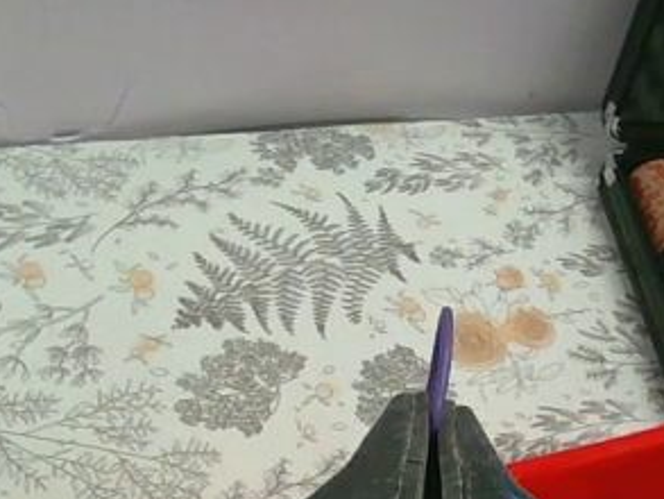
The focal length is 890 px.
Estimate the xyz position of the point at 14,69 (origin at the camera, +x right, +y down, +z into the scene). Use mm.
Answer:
(-172, -98, 519)

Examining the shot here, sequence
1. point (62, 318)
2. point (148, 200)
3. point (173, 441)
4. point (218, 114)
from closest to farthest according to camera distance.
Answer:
point (173, 441), point (62, 318), point (148, 200), point (218, 114)

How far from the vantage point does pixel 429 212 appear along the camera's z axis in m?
0.58

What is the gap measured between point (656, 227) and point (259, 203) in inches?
9.98

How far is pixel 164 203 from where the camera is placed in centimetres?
55.2

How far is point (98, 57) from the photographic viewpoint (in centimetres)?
52.7

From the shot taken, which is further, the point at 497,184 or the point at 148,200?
the point at 497,184

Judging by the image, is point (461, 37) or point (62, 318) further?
point (461, 37)

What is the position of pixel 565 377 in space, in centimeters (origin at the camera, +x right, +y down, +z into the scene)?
(14.0, 7.7, 51.8)

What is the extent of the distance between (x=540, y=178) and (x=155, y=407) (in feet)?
1.02

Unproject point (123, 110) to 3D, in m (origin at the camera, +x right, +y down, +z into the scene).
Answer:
(-0.124, -0.083, 0.563)

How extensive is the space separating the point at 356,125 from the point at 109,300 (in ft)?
0.70

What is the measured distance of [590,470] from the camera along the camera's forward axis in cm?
40.5

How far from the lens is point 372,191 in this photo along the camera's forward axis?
0.59 meters

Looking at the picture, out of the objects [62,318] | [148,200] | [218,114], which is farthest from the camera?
[218,114]

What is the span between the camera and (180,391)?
1.560ft

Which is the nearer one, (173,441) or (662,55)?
(173,441)

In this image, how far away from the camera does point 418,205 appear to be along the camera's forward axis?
1.920 feet

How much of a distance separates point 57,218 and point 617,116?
1.189 feet

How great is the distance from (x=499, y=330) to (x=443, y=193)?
0.11 meters

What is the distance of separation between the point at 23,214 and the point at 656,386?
0.39 m

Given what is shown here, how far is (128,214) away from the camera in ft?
1.78

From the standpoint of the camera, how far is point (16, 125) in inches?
21.71
